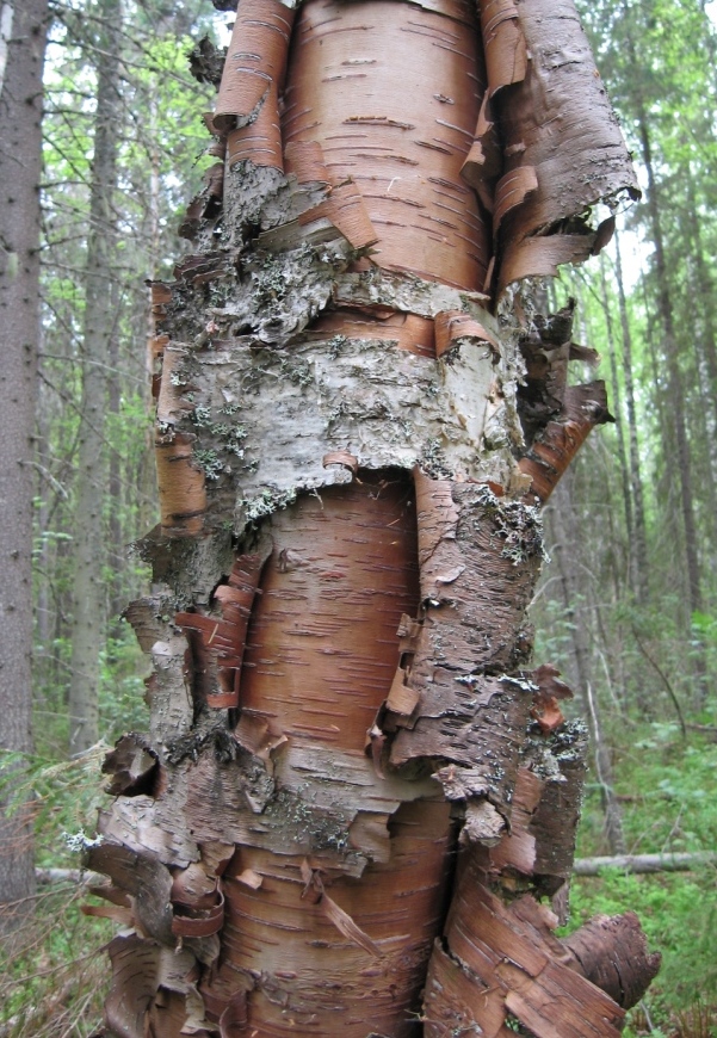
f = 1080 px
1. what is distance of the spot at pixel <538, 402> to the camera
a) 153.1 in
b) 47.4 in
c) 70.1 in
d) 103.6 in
b
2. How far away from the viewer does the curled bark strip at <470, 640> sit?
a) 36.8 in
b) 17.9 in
a
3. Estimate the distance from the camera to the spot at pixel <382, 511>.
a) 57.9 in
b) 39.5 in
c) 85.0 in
b
